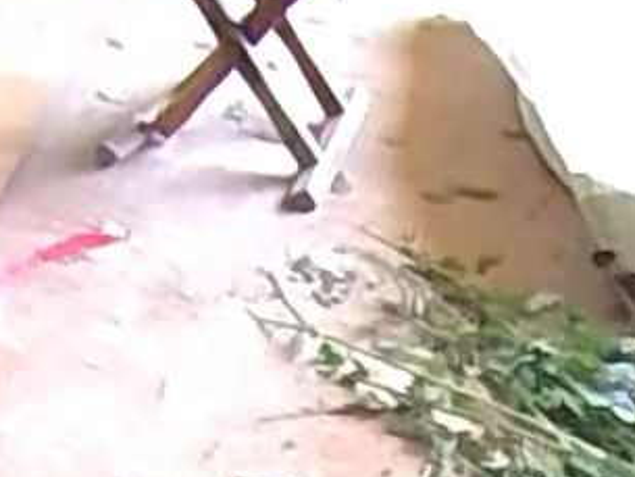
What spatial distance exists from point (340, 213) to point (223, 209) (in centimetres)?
13.1

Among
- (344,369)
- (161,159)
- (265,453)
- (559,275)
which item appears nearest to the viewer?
(265,453)

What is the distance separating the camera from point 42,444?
4.042ft

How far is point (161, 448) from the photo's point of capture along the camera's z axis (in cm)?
121.6

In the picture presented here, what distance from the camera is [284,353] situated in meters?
1.34

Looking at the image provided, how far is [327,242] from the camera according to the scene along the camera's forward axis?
59.46 inches

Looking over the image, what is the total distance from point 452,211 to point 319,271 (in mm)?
210

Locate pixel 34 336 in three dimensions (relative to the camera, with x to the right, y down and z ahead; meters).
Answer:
(-0.276, 0.095, 1.330)

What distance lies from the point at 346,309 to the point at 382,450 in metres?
0.20

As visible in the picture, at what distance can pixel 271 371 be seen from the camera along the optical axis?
1334 mm

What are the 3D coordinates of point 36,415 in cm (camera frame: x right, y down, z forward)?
(-26.0, 16.4, 126.3)

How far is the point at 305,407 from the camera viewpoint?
4.291 ft

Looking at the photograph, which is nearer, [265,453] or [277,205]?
[265,453]

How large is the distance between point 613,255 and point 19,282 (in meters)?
0.60

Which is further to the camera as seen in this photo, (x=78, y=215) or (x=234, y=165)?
(x=234, y=165)

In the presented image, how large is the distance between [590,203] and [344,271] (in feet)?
0.86

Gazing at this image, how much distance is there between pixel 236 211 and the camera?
5.112ft

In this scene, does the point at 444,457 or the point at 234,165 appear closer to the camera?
the point at 444,457

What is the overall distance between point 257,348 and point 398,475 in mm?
206

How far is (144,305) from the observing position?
4.594 ft

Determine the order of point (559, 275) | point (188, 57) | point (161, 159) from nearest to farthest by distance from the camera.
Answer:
point (559, 275), point (161, 159), point (188, 57)

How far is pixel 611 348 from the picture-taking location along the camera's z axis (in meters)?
1.29

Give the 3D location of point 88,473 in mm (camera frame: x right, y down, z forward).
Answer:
(-200, 205, 1191)
